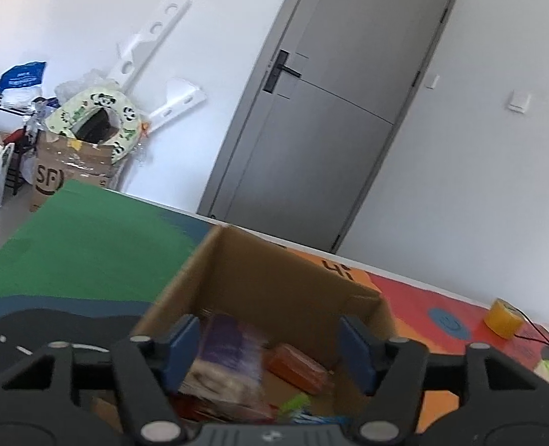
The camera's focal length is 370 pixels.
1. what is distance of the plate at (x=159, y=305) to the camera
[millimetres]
I can't spot any plate.
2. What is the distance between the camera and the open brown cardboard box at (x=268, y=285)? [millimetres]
Estimated at 302 millimeters.
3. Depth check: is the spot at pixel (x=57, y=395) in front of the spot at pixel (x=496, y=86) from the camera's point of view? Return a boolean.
True
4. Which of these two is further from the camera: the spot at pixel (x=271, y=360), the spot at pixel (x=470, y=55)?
The spot at pixel (x=470, y=55) is the farther one.
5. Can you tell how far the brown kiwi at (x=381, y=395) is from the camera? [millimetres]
This image doesn't seem to have a brown kiwi in it.
